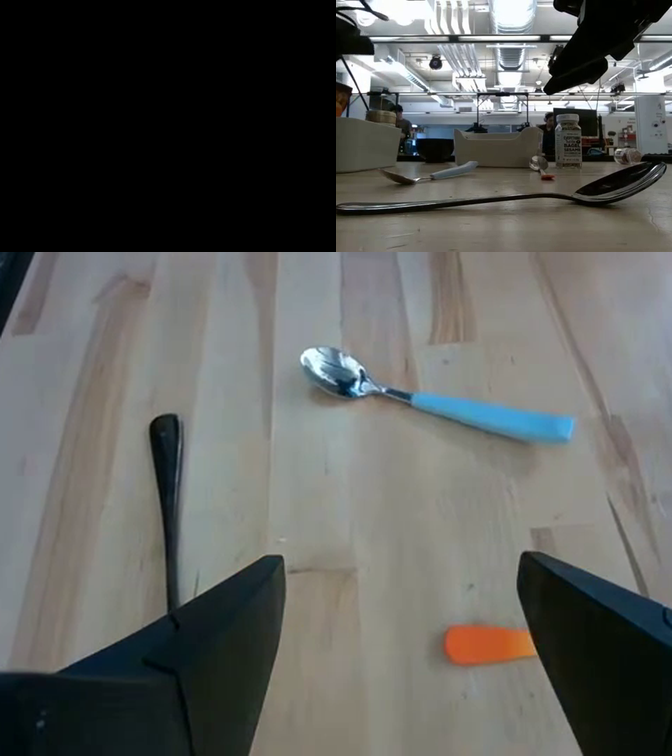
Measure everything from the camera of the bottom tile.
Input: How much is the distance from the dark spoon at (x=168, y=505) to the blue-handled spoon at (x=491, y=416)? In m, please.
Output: 0.178 meters
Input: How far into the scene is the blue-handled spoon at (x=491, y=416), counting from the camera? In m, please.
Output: 0.240 meters
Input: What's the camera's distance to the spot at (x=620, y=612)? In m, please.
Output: 0.073 meters
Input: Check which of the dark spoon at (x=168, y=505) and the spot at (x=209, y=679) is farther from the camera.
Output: The dark spoon at (x=168, y=505)
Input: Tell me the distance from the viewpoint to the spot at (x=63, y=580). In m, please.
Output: 0.235 meters
